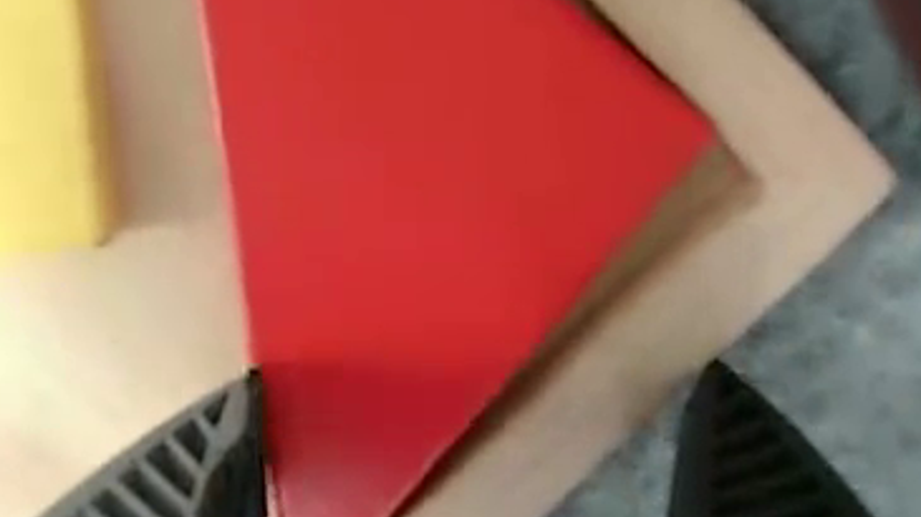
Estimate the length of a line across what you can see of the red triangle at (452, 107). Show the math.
Actual span: about 4.4 cm
Edge pixels: (223, 143), (660, 76)
Span in pixels = sqrt((660 - 223)^2 + (143 - 76)^2) = 442 px
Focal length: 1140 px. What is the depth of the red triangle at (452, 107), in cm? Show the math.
Depth = focal length * actual span / span in pixels = 1140 * 4.4 / 442 = 11.3 cm
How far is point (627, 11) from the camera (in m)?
0.112
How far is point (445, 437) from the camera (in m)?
0.122
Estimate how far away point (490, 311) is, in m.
0.118
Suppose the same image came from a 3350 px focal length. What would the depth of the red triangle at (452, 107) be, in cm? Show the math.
Depth = focal length * actual span / span in pixels = 3350 * 4.4 / 442 = 33.3 cm
